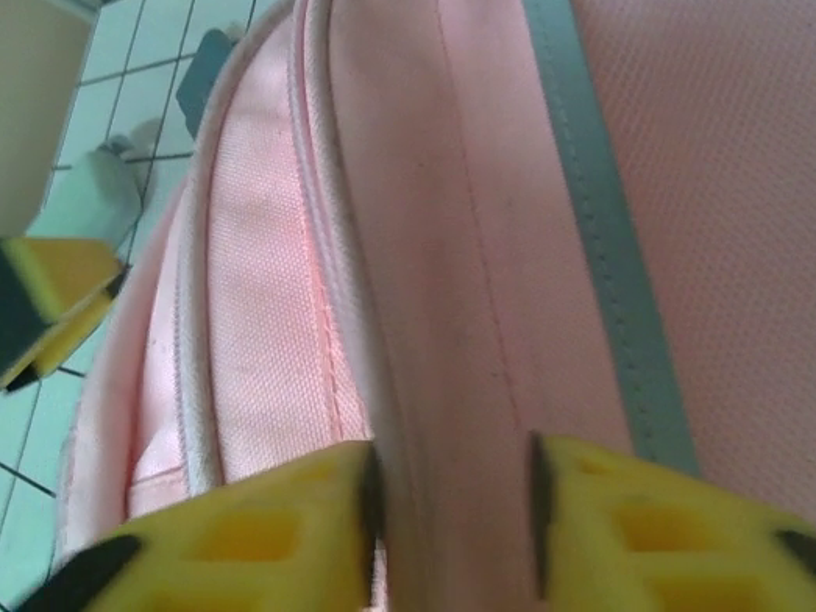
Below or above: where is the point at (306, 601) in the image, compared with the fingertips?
below
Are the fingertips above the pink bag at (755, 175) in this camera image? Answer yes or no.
no
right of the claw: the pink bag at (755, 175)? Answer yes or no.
yes
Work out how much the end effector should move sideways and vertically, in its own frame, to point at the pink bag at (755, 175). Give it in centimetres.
right by 5.6 centimetres, up by 3.3 centimetres
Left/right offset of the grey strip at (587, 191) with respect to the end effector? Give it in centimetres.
right by 2.4 centimetres
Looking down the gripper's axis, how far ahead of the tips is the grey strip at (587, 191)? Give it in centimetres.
3.8 centimetres
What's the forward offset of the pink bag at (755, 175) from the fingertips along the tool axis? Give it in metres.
0.040 metres
